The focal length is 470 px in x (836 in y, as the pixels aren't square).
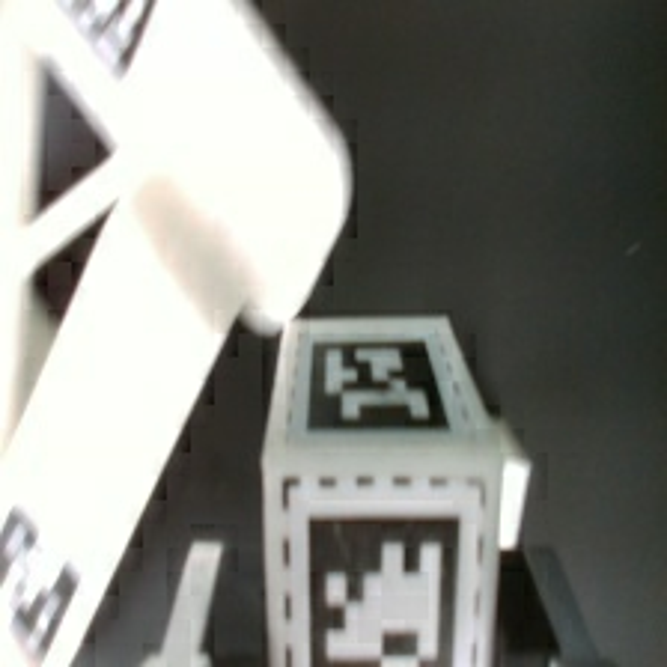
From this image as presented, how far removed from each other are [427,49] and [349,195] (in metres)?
0.047

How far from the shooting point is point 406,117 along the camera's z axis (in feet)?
0.663

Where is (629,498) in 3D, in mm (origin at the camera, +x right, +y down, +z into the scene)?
(140, 46, 226)

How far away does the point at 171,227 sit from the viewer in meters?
0.118

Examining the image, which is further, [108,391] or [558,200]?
[558,200]

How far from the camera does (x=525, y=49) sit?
19.9 centimetres

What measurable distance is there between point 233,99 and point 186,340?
0.122 feet

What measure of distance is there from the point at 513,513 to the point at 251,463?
0.118 metres

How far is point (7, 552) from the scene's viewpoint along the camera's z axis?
0.132m

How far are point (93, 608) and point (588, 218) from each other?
0.207 m

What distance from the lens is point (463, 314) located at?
0.700 feet

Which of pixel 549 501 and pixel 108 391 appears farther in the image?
pixel 549 501

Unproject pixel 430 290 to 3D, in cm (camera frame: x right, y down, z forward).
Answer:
(4.1, -1.0, 21.2)

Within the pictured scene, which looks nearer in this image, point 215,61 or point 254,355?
point 215,61

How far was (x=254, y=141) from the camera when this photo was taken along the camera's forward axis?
113 millimetres

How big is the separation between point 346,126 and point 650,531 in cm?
18.3

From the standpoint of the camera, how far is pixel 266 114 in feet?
0.369

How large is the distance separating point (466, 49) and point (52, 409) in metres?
0.168

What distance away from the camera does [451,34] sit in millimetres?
198

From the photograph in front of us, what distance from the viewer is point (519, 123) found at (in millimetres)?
203

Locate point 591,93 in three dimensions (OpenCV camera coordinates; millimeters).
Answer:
(108, -56, 202)
